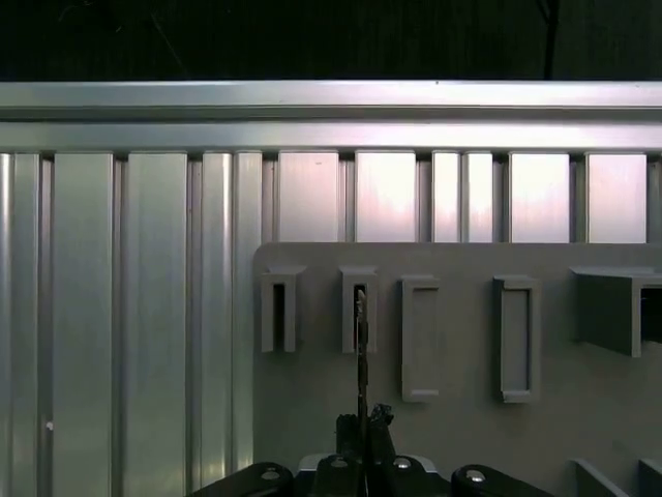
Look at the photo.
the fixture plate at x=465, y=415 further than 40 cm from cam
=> No
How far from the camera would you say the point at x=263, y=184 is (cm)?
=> 21.4 cm
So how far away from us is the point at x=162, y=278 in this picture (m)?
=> 0.211 m
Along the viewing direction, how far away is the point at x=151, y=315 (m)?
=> 0.211 m
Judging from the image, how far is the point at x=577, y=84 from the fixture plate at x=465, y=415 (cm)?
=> 17.8 cm
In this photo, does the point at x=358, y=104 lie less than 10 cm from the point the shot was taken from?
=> No
